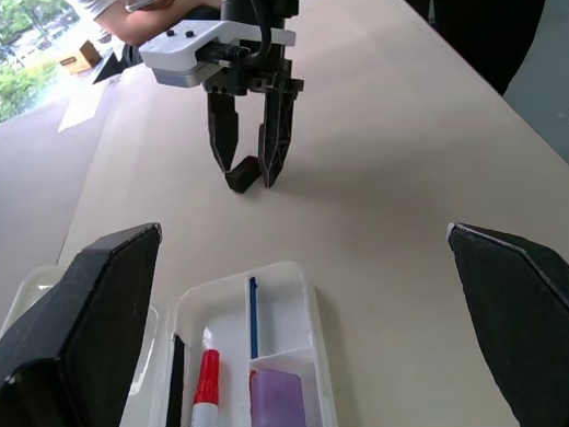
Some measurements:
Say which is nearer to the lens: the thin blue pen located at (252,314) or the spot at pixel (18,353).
The spot at pixel (18,353).

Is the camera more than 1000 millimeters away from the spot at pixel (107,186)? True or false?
False.

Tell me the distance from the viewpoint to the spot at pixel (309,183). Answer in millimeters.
About 341 millimeters.

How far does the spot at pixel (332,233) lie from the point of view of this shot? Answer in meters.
About 0.297 meters.

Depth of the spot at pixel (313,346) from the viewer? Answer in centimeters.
About 23.1 centimeters.

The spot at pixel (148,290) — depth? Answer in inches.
About 3.7 inches.

